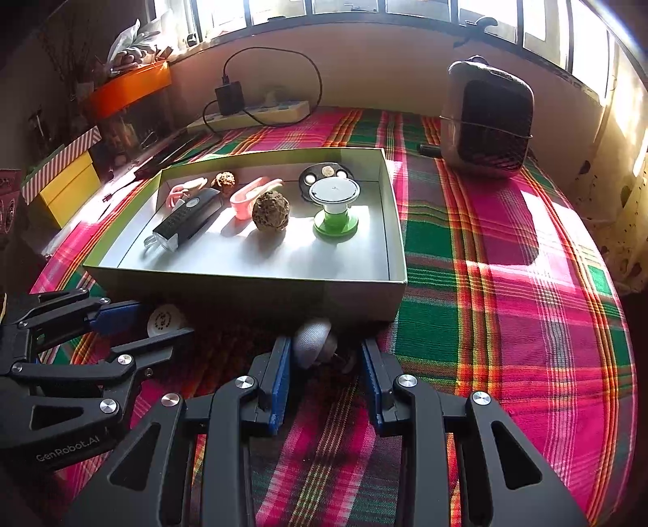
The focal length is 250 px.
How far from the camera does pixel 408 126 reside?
34.8 cm

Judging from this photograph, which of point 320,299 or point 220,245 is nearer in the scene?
point 320,299

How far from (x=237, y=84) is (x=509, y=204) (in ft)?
1.652

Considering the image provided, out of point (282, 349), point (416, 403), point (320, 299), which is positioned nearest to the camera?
point (416, 403)

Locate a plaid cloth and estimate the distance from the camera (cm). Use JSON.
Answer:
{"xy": [506, 284], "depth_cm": 14.2}

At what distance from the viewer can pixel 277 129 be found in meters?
0.356

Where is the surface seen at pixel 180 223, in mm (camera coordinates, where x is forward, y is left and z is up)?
(174, 114, 39)

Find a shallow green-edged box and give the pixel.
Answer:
(399, 280)

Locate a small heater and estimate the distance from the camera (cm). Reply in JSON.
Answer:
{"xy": [486, 122], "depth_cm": 18.3}

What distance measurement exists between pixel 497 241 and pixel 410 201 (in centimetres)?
8.4

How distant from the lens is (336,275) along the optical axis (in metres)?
0.158

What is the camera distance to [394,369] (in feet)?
0.287

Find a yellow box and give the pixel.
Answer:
[65, 187]

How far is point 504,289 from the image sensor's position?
0.139m

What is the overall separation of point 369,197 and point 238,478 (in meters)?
0.208

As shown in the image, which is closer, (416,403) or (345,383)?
(416,403)

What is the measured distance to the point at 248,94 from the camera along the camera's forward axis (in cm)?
44.6

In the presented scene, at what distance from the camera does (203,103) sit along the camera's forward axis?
47.6cm

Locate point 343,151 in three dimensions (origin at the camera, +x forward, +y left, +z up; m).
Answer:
(0.201, -0.019, 0.106)

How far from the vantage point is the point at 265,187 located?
198mm

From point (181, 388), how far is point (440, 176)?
29.4cm
